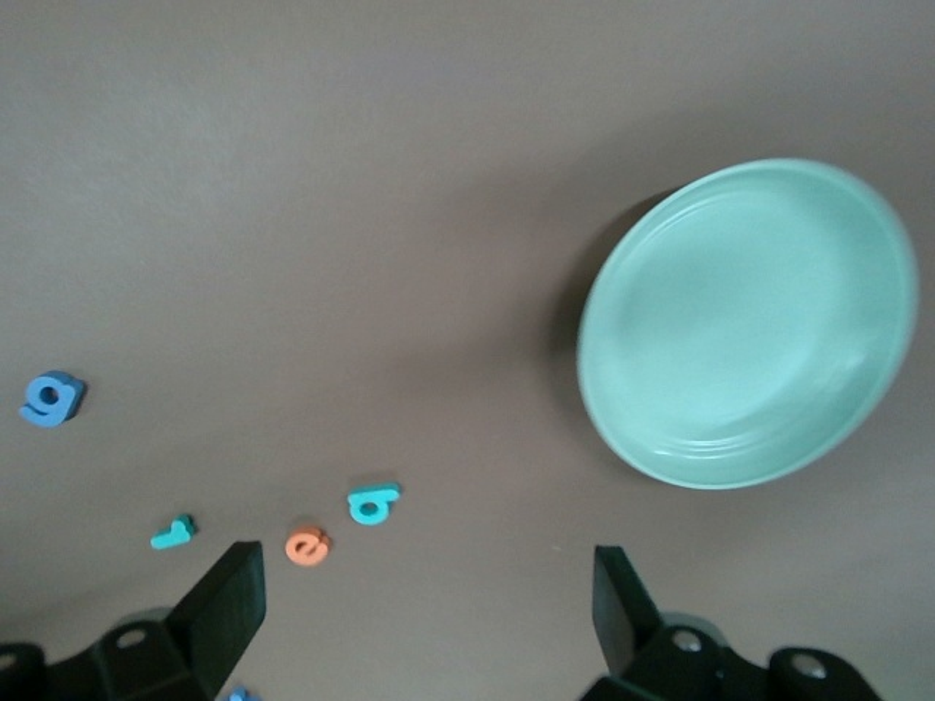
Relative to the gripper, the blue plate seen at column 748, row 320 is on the right.
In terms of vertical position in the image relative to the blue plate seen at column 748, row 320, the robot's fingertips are further down.
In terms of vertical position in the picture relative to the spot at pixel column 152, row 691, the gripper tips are further up.
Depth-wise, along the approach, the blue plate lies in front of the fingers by 186 mm.
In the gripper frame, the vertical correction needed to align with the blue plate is 58 mm up.
